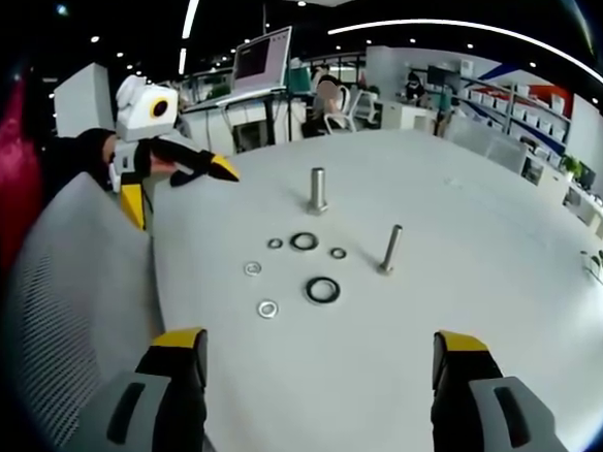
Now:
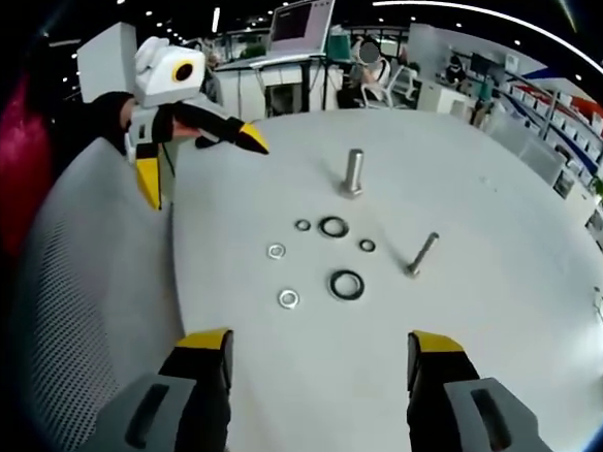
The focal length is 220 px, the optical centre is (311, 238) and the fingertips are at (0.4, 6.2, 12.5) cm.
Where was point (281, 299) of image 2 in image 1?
[261, 310]
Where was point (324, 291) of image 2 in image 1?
[301, 298]
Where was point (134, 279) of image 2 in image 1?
[120, 305]
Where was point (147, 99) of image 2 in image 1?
[128, 133]
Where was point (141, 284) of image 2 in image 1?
[127, 308]
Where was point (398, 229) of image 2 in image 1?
[366, 235]
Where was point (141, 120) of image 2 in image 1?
[124, 152]
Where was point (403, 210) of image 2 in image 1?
[369, 218]
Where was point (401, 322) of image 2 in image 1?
[380, 318]
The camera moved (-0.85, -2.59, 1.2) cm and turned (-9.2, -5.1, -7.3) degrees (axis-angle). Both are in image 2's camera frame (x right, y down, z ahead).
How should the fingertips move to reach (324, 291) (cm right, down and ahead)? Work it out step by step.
Same point in image 1: (301, 298)
Lens distortion: small
Corrected for the turn = (301, 298) rotated by (9.2, 5.1, 7.3) degrees = (315, 261)
Disparity in y = 261 - 291 = -30 px
Pixels from centre = 261 - 238 = 23 px
Depth = (focal length · move down - pixels from centre · move ahead) / disparity = (220 · (-2.59) - 23 · 1.2) / (-30) = (-569.8 - 27.6) / (-30) = -597.4 / (-30) = 19.9 cm
Right of the camera = (x - centre x) · depth / focal length = (324 - 311) · 19.9 / 220 = 1.2 cm
Down from the camera = (y - centre y) · depth / focal length = (291 - 238) · 19.9 / 220 = 4.8 cm
From the fingertips = (right, down, depth) - fingertips = (1.2, 4.8, 19.9) - (0.4, 6.2, 12.5) = (0.8, -1.4, 7.4) cm
Between the fingers? no
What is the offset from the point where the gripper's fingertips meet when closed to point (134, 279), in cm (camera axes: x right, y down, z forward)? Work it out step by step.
Same point in image 1: (120, 305)
Lens distortion: too large to triangulate
Estimated depth ≈ 17.9 cm
Right of the camera ≈ -19.2 cm
Down from the camera ≈ 4.5 cm
From the fingertips = (right, down, depth) - fingertips = (-19.2, 4.5, 17.9) - (0.4, 6.2, 12.5) = (-19.6, -1.7, 5.4) cm
Between the fingers? no
